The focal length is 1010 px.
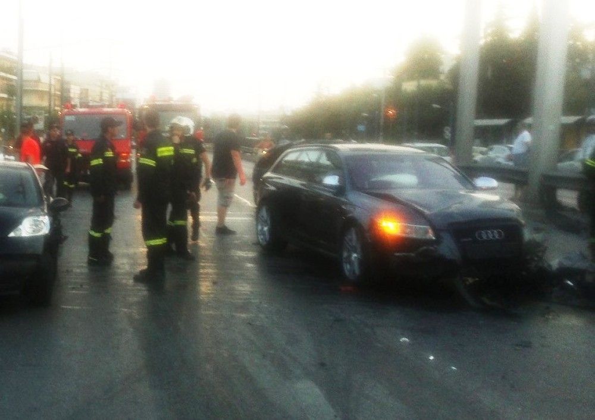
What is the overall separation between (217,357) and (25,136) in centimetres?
1512

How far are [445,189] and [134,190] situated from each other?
1812 cm

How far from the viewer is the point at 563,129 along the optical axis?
2586 inches

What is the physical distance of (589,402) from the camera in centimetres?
611

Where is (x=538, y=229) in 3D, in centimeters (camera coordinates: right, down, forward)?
(277, 22, 1169)

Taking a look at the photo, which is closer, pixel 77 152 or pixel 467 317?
pixel 467 317

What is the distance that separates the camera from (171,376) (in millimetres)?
6520

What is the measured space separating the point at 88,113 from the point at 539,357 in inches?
981

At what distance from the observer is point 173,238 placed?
41.8 ft

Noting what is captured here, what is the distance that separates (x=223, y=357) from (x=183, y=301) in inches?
95.1

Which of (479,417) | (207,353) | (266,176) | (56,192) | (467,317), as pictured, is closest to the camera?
(479,417)

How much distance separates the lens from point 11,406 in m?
5.80

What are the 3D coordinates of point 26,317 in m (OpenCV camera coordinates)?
(-2.29, 0.91, 8.59)

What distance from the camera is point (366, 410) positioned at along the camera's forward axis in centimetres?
578

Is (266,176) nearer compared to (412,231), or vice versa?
(412,231)

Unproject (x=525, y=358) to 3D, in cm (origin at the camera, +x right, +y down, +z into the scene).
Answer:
(164, 107, 731)

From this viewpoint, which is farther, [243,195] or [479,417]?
[243,195]

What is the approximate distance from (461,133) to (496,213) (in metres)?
12.9

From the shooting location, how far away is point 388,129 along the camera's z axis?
65.6 metres

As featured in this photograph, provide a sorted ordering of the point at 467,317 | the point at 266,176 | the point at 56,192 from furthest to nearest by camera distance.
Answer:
1. the point at 56,192
2. the point at 266,176
3. the point at 467,317

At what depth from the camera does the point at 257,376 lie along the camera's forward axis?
657 centimetres

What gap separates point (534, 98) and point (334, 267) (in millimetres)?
8205

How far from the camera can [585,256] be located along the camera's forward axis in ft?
33.9
